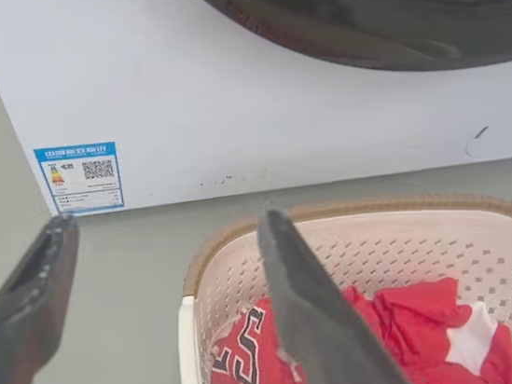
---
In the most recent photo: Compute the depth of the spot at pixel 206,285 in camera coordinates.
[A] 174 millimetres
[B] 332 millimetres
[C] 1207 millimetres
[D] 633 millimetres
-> B
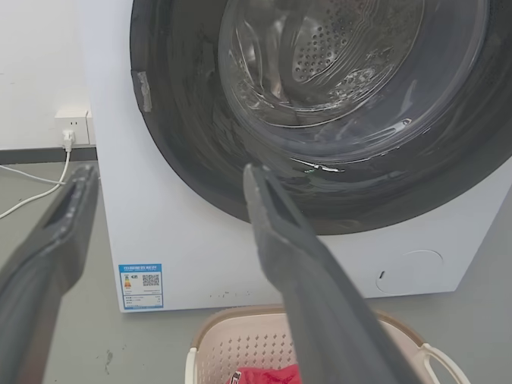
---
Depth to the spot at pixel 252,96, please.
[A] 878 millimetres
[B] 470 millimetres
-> B
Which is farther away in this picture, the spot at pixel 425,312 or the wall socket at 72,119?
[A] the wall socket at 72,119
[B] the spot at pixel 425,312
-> A
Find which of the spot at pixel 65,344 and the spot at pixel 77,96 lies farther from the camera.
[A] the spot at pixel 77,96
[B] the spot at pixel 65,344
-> A
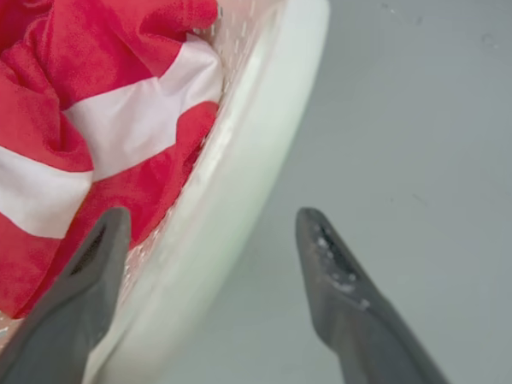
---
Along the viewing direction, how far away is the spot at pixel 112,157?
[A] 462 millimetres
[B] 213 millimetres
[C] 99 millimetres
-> B
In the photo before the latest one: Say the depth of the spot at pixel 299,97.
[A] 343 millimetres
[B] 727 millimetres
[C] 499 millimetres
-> C
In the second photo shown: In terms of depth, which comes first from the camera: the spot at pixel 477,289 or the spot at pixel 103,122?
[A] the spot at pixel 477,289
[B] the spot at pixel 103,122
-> B
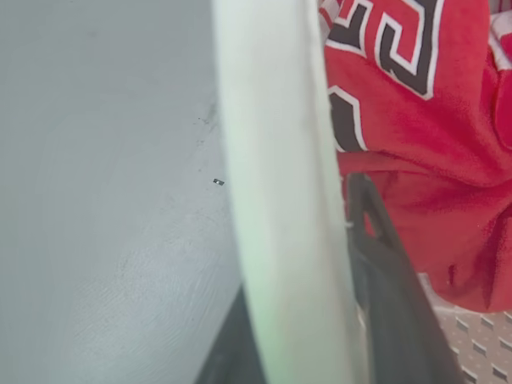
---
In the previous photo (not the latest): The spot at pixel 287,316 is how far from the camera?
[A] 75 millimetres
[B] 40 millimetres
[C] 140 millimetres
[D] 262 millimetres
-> D
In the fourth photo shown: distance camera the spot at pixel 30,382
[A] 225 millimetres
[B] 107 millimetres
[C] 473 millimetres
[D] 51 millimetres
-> C
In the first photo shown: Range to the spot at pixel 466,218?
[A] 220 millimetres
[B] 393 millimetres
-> B
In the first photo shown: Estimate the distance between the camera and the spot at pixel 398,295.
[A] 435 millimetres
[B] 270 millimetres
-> A
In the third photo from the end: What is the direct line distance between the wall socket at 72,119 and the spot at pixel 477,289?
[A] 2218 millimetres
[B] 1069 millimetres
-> B
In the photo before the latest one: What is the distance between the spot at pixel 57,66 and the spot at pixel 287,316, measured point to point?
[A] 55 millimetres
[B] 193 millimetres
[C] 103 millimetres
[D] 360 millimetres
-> B
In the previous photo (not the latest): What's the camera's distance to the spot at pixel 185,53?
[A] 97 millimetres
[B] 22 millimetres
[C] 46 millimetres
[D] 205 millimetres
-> D
